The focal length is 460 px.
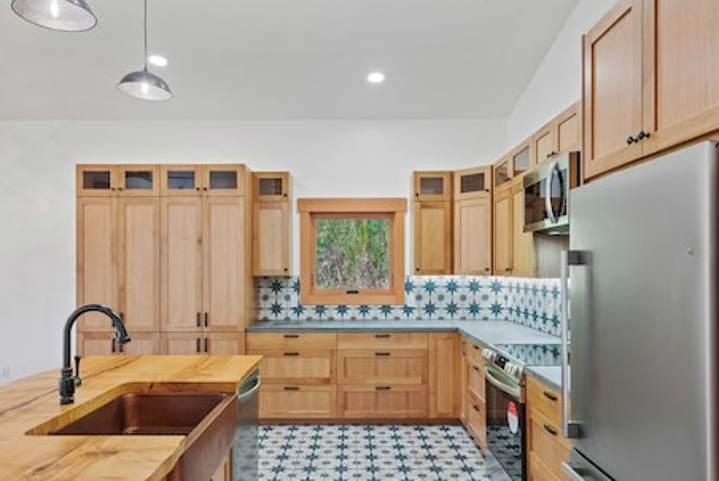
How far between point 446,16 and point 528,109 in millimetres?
1278

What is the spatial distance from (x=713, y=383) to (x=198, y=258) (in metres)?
3.77

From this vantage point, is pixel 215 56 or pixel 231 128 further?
pixel 231 128

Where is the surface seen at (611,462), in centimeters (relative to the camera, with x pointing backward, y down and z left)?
(-143, 71, -80)

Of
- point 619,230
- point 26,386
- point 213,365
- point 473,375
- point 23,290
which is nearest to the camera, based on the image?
point 619,230

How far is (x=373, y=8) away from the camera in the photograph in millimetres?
3273

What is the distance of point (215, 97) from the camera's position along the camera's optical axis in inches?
173

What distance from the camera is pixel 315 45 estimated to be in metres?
3.70

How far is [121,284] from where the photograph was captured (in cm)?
405

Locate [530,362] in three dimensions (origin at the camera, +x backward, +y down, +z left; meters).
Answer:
(-2.50, 0.68, -0.94)

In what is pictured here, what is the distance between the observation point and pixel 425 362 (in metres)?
4.06

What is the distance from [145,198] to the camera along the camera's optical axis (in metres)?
4.12

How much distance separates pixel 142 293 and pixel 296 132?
2.18 metres

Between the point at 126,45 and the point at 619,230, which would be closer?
the point at 619,230

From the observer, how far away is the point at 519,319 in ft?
14.0

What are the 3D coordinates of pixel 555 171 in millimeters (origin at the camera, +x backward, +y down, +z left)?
(-2681, -386, -1119)

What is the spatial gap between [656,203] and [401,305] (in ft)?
11.6

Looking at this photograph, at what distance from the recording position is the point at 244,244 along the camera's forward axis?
4093mm

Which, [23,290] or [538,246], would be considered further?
[23,290]

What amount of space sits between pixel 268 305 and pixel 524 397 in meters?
2.91

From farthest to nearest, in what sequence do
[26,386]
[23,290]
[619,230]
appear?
[23,290] → [26,386] → [619,230]

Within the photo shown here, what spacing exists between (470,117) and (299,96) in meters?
1.73

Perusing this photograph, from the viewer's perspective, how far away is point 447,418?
403 cm
